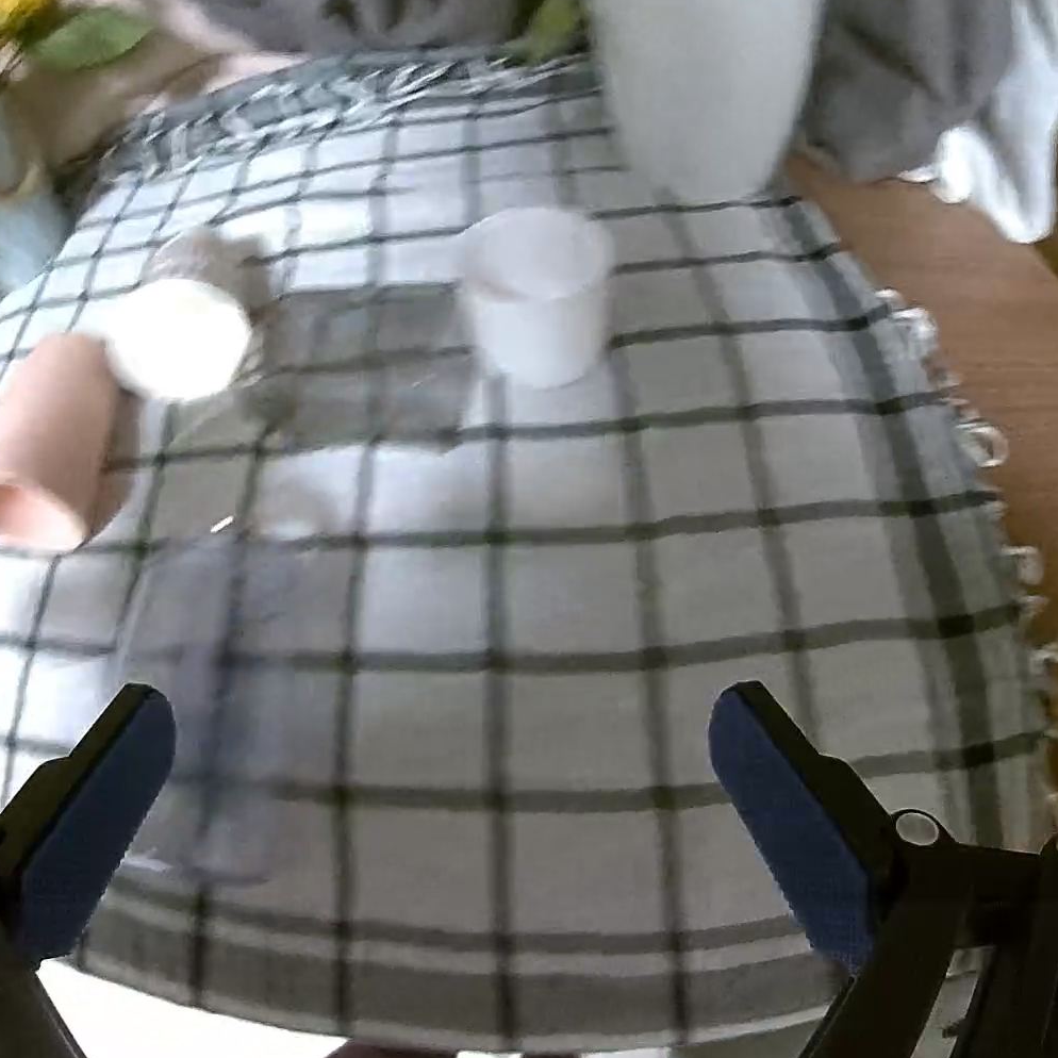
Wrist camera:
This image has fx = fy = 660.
Suppose the photo is turned upside down. Does the potted plant at pixel <704, 68> end up nearer the bottom than the white cup at pixel <539, 297>?
=> yes
If the wrist rolled 180 degrees so the camera is upside down, would the white cup at pixel <539, 297> show up to the left or right of the potted plant at pixel <704, 68>?
=> right
Someone told to hand over the left one of the white cup at pixel <539, 297> and the potted plant at pixel <704, 68>, as seen in this photo, gives the white cup at pixel <539, 297>. Was that wrong?
=> no
If the photo is cropped starting at the upper edge, would the potted plant at pixel <704, 68> be removed before the white cup at pixel <539, 297>?
=> yes
